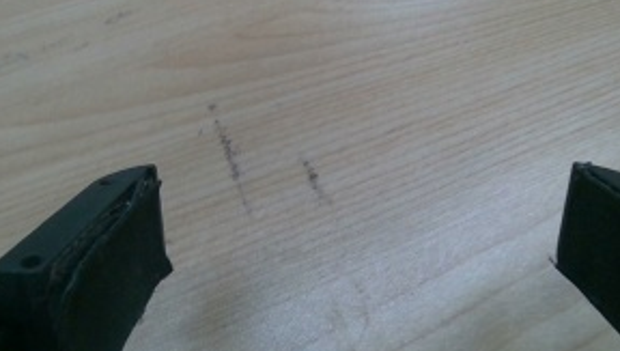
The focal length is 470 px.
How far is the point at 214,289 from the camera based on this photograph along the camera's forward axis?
128 mm

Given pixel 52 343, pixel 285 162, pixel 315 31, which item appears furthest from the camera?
pixel 315 31

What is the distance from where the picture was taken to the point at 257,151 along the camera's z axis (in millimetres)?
147

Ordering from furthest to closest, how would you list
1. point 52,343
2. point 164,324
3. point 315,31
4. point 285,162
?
1. point 315,31
2. point 285,162
3. point 164,324
4. point 52,343

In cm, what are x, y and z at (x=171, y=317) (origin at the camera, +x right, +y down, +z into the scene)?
(-3.7, 3.8, 12.5)

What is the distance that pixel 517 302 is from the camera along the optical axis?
0.402 feet

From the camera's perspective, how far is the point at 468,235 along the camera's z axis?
0.431 ft

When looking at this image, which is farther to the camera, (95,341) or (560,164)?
(560,164)

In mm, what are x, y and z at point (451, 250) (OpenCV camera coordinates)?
(39, 21, 130)

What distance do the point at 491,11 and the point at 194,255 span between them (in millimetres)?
134

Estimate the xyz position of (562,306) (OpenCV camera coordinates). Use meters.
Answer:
(0.065, 0.034, 0.121)

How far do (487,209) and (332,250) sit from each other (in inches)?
1.82

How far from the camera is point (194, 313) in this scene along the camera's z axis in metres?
0.125

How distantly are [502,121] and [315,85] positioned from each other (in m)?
0.062

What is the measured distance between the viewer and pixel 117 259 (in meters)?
0.077

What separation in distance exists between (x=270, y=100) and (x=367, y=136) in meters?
0.035

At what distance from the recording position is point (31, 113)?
0.158m

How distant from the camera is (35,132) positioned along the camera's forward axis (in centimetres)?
15.4

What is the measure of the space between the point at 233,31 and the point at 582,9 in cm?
12.8

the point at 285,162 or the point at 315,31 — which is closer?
the point at 285,162

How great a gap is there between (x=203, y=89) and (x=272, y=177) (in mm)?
42

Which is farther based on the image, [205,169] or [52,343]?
[205,169]

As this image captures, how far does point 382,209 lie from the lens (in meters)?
0.136
